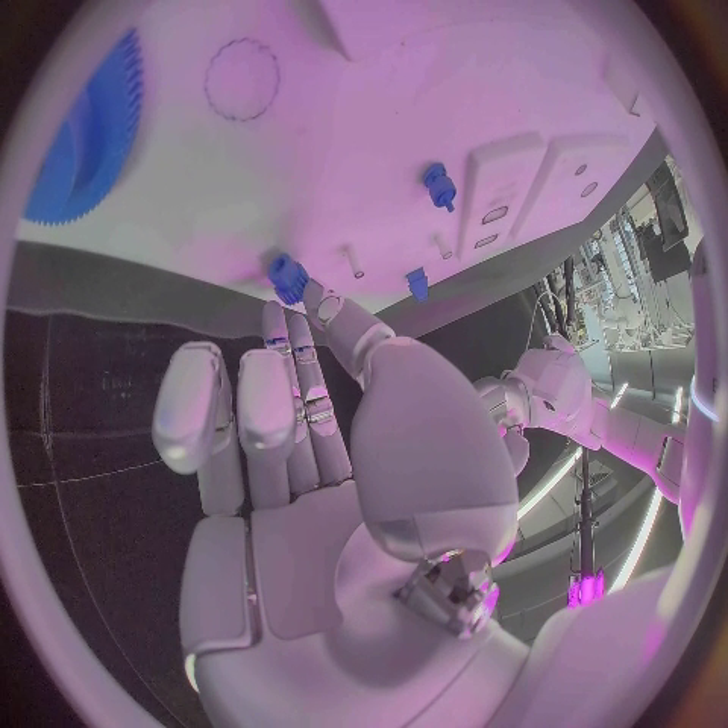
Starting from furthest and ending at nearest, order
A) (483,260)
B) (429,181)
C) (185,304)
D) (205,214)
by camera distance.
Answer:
1. (483,260)
2. (185,304)
3. (429,181)
4. (205,214)

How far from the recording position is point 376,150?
0.242 feet

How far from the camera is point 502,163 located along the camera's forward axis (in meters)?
0.079

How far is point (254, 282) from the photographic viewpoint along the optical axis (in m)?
0.132

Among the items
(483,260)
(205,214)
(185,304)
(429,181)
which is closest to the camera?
(205,214)

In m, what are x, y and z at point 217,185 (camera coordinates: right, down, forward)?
(-0.057, -0.059, 0.060)

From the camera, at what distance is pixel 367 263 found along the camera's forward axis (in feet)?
0.544

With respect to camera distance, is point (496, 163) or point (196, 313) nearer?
point (496, 163)

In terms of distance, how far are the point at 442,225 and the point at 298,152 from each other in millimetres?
122

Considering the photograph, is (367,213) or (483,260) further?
(483,260)

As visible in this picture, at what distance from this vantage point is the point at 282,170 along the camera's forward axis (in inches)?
2.71

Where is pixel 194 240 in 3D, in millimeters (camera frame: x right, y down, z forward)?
(-82, -50, 77)

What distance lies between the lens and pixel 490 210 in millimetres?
119

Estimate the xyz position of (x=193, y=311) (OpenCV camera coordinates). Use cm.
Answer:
(-12.6, -3.2, 12.6)

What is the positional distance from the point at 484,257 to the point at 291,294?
21.7cm

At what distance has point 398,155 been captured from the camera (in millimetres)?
78

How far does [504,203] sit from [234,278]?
7.89 inches

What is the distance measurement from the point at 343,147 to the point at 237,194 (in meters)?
0.049

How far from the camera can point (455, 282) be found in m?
0.279

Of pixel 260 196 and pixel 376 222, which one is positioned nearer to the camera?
pixel 260 196

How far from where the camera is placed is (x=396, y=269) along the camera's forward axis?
7.55 inches

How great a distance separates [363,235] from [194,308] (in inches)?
5.19

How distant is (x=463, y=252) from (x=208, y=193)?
0.676 feet
